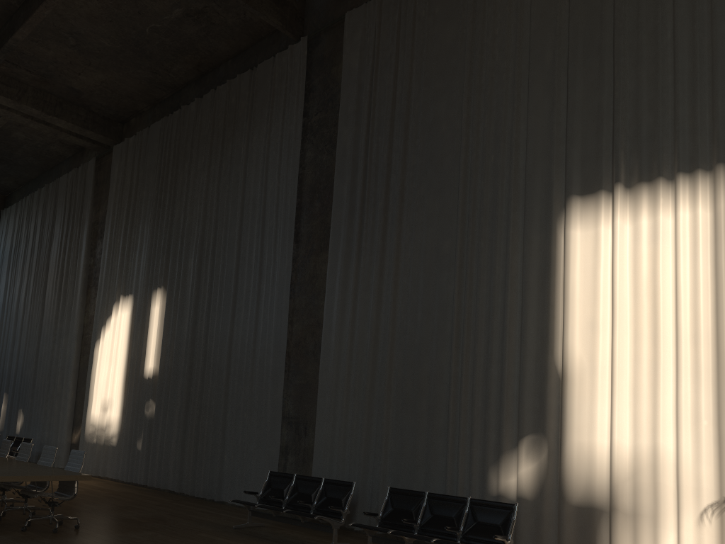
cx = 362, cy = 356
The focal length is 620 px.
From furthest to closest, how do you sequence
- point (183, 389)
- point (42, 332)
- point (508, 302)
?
point (42, 332) > point (183, 389) > point (508, 302)

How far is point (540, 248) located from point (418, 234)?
199cm

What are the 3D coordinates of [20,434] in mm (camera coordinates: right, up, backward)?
(-10196, -2334, -18533)

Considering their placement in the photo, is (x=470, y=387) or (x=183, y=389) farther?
(x=183, y=389)

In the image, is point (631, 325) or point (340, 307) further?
point (340, 307)

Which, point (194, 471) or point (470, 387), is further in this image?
point (194, 471)

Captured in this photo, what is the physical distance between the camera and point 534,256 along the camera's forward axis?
25.3 feet

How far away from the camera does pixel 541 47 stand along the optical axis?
26.4ft

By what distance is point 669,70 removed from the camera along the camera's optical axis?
6.94 metres

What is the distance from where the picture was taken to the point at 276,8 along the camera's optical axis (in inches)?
448

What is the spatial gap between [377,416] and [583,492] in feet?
10.5

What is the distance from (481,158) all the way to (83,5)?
8.85 m

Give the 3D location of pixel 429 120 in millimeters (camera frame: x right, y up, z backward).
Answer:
(989, 3478, -9198)

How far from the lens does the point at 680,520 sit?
621 centimetres

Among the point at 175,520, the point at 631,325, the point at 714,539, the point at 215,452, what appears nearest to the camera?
the point at 714,539

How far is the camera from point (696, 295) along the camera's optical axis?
21.0 ft

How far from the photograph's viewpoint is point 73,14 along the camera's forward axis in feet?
40.5

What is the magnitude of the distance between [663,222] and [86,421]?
13803 mm

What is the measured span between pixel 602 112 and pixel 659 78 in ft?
2.19

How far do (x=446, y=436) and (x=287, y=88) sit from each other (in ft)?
24.5

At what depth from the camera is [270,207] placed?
11.5m

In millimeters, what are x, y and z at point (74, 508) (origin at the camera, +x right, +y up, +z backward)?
(-4619, -2451, -9987)

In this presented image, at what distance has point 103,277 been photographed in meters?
16.1
